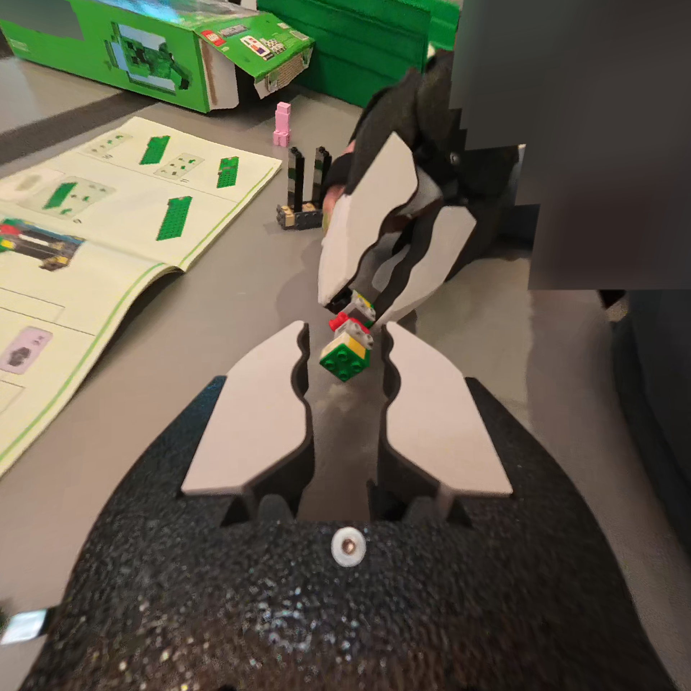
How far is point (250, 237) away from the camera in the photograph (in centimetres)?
25.6

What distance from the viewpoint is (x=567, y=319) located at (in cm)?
26.8

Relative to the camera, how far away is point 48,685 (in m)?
0.039

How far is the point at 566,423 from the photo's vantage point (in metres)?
0.202

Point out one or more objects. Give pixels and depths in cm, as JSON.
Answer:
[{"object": "open instruction booklet", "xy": [112, 224], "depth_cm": 23.2}, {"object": "green box", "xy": [149, 56], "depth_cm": 33.9}, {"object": "black two-post build", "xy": [298, 189], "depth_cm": 24.6}]

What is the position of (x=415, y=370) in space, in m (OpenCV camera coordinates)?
(0.023, 0.008, 0.097)

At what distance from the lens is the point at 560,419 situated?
202 millimetres

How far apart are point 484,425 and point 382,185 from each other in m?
0.126

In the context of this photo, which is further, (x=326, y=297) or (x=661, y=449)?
(x=661, y=449)

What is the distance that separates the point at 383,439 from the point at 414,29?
57.3 centimetres

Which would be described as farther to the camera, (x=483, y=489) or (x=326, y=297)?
(x=326, y=297)

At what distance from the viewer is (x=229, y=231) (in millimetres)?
256

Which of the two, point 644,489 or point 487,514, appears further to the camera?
point 644,489

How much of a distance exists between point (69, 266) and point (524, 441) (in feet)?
0.840

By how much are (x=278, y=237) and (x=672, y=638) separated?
1.137 feet

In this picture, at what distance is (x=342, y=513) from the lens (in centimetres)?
14.7

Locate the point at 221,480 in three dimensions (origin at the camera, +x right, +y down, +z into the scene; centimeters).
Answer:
(-2.7, 3.0, 6.4)

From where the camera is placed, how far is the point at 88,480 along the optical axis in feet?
0.448
